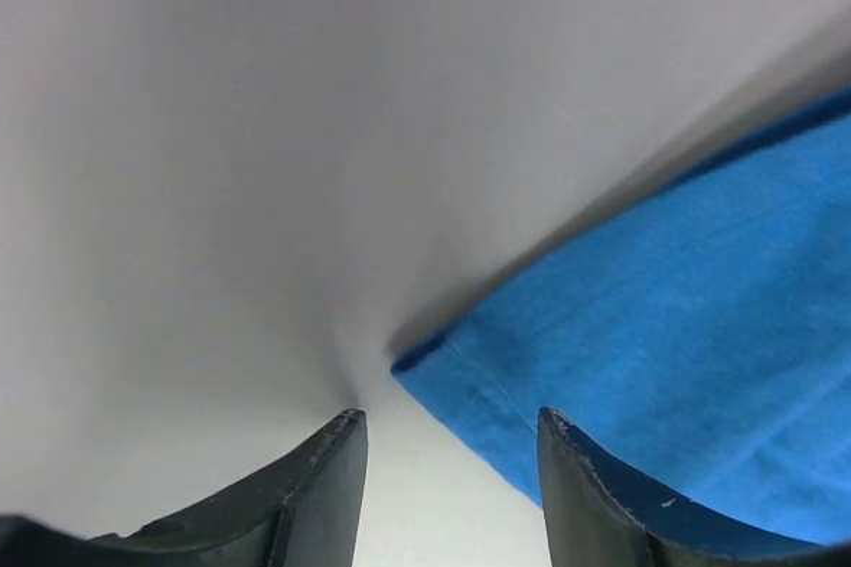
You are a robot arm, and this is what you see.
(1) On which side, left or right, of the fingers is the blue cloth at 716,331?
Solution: right
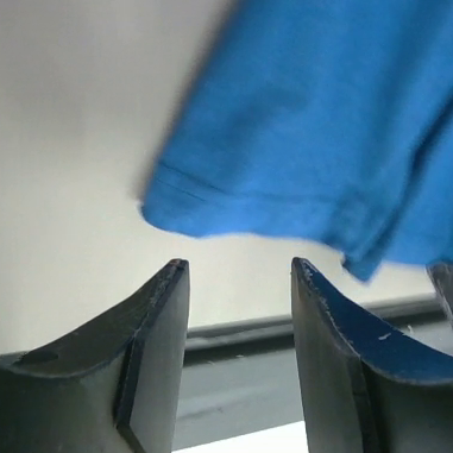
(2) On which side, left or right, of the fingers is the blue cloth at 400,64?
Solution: right
